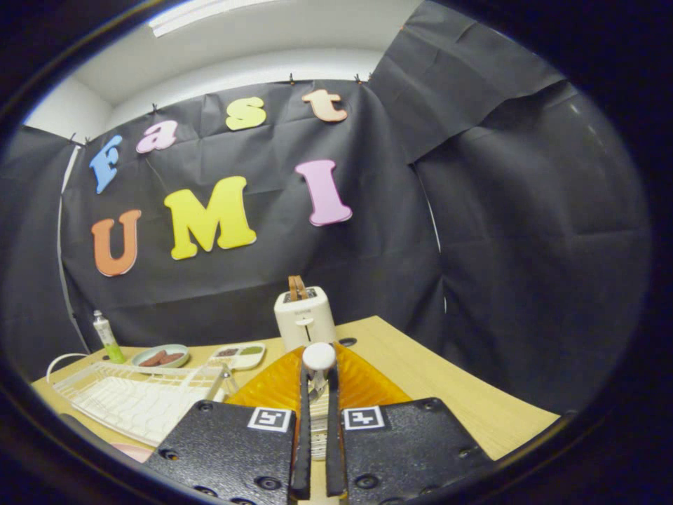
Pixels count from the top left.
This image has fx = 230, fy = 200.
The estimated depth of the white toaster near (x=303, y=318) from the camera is 43.8 cm.
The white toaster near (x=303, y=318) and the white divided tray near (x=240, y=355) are 25.1 cm apart.
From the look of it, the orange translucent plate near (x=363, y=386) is 9.0 cm from the camera.
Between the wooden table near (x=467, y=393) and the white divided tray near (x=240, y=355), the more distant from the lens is the white divided tray.
